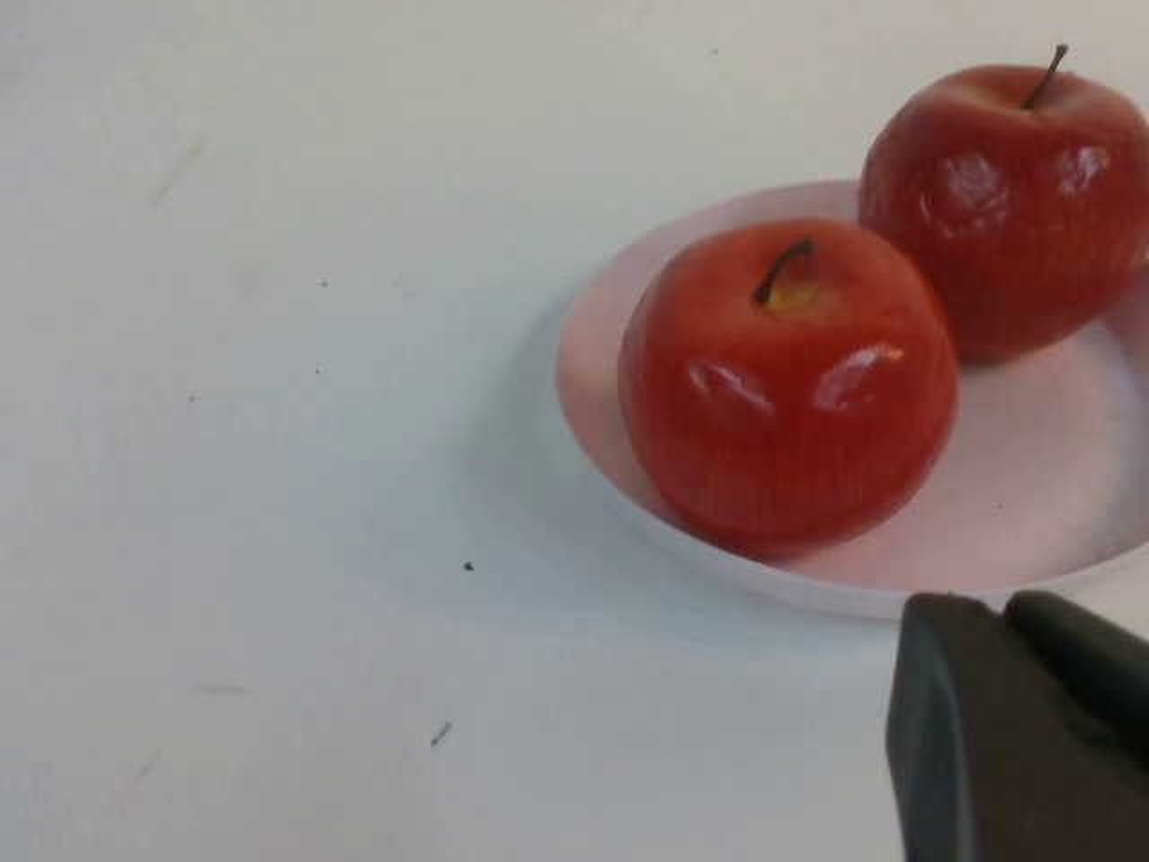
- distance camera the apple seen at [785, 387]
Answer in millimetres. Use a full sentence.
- The camera is separated from the apple seen at [785, 387] by 226 mm.
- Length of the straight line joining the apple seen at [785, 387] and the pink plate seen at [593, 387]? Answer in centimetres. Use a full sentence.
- The apple seen at [785, 387] and the pink plate seen at [593, 387] sit about 11.0 cm from each other.
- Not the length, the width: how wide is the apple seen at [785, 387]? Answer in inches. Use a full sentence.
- Edge to edge, the apple seen at [785, 387] spans 3.0 in.
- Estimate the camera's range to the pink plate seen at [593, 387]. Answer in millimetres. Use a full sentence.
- The pink plate seen at [593, 387] sits 328 mm from the camera.
